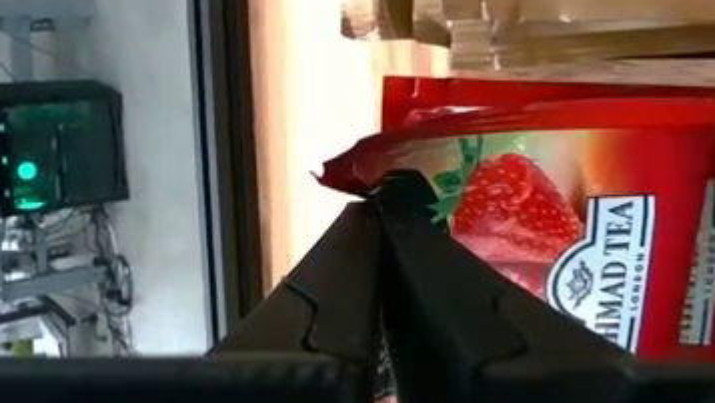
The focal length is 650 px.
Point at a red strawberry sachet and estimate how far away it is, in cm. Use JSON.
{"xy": [579, 235], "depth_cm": 10.8}
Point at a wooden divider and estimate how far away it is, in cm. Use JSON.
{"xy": [679, 71], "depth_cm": 9.6}
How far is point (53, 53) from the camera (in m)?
2.855
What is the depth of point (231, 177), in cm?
27.9
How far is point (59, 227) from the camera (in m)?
2.607
